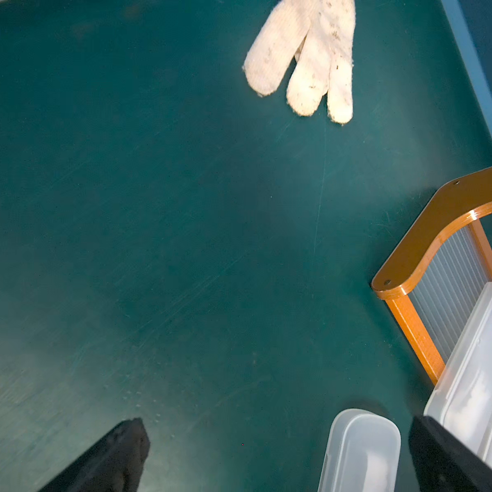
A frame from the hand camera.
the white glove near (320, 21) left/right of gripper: right
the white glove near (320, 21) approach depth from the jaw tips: 23 centimeters
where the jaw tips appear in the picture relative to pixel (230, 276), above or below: below
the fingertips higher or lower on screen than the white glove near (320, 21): lower
